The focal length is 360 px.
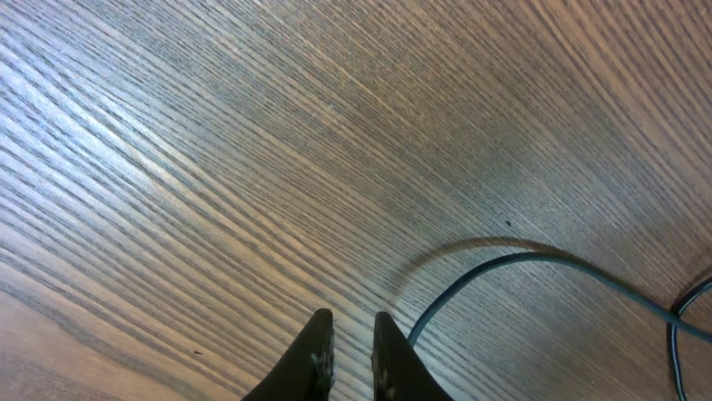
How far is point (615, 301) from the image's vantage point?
0.183 metres

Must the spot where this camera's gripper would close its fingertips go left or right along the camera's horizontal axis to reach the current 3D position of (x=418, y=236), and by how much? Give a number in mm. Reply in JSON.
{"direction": "right", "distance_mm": 29}

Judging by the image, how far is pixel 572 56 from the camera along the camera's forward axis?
0.131 metres

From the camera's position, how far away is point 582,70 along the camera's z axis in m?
0.134

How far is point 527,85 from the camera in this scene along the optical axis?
13.5 cm

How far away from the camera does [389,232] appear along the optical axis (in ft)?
0.522

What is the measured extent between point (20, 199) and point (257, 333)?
0.116 metres

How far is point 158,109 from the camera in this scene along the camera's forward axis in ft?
0.435

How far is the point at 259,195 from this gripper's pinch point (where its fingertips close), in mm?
76

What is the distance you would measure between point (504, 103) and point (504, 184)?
0.112 ft

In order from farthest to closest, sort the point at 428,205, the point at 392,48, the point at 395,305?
the point at 395,305 > the point at 428,205 > the point at 392,48

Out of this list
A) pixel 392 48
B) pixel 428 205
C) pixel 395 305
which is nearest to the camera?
pixel 392 48

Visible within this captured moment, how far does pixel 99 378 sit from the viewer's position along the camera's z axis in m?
0.192

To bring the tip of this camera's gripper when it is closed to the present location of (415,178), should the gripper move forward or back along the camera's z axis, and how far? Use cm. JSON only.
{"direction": "forward", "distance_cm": 5.4}

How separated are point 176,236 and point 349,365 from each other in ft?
0.366

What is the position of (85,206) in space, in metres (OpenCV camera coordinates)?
(-0.113, 0.002, 0.148)

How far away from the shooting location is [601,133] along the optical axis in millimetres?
144

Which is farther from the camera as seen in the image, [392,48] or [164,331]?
[164,331]

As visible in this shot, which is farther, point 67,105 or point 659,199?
point 659,199

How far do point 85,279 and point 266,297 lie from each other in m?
0.082

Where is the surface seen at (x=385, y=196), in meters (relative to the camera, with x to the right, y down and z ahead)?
(0.012, -0.002, 0.152)

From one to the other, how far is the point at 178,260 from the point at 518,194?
15.2 centimetres

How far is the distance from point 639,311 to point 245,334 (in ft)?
0.670

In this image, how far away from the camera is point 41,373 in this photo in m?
0.189

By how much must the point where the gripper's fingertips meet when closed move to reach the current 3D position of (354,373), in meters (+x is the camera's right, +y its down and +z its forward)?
(0.000, 0.061, 0.102)

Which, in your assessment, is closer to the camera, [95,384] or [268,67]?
[268,67]

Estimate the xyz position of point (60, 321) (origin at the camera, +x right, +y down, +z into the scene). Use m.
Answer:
(-0.145, 0.059, 0.174)
